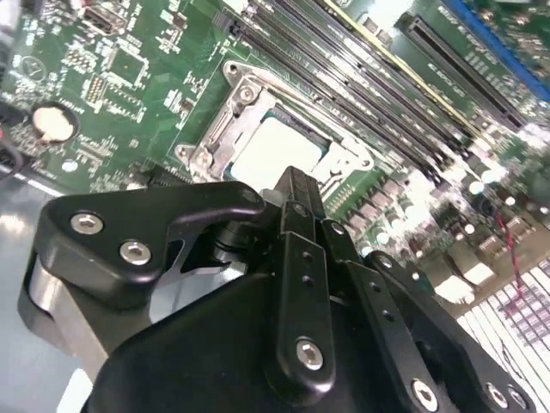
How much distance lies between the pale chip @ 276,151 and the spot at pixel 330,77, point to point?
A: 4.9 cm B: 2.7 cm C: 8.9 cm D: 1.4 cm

A

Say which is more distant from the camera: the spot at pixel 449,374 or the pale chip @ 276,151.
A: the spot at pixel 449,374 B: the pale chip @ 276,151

B

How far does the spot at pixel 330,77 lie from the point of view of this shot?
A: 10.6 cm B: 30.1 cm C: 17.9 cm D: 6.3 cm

C

